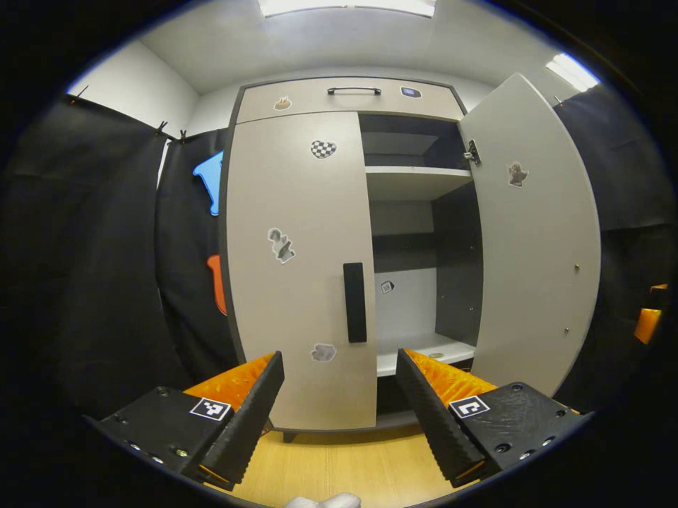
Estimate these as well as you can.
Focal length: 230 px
Looking at the point at (215,334) and the point at (260,167), the one further back is the point at (215,334).
Comparing the point at (483,114) with the point at (441,283), the object at greater depth is the point at (441,283).
distance from the point at (279,298) to the point at (530,258) is roughly 399mm
